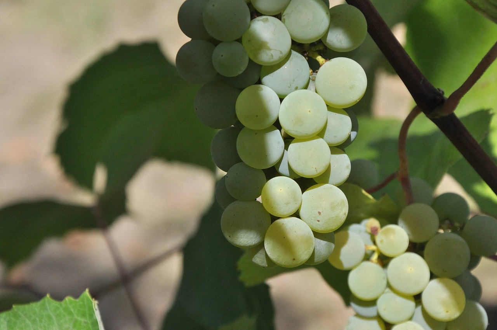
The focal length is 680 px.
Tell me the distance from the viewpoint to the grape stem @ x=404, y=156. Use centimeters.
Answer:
24.4
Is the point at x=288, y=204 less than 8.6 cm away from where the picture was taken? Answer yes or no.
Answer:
No.
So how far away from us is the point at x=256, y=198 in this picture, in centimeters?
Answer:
20.6
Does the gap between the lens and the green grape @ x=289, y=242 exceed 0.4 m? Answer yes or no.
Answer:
No.
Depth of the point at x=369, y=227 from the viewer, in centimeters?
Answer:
24.8
